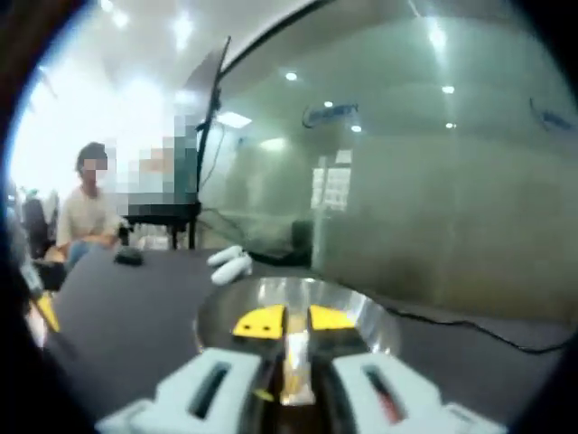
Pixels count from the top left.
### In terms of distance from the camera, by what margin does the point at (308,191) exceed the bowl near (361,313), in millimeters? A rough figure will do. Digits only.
457

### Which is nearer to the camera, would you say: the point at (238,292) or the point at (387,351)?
point at (387,351)

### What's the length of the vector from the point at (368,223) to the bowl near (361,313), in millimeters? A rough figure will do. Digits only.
338

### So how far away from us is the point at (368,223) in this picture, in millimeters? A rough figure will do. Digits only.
505

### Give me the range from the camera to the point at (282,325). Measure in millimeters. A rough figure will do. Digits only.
85

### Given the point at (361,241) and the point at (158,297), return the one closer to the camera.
point at (158,297)

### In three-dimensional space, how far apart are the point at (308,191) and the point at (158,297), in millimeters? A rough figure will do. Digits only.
556

